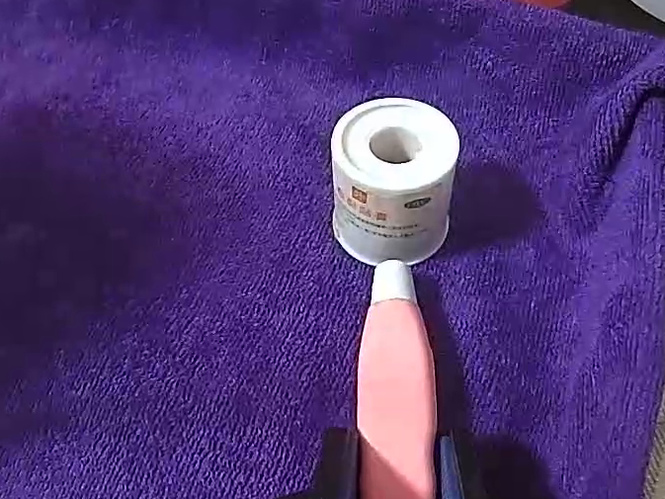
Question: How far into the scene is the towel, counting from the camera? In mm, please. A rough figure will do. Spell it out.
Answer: One hundred fifty millimetres.

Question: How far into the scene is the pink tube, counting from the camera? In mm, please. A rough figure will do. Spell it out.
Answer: One hundred twenty-two millimetres.

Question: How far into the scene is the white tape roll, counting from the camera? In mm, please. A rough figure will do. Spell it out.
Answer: One hundred twenty-seven millimetres.

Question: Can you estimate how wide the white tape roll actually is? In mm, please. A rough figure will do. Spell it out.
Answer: Twenty-seven millimetres.

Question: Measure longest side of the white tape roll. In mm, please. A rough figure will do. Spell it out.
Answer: Thirty-nine millimetres.

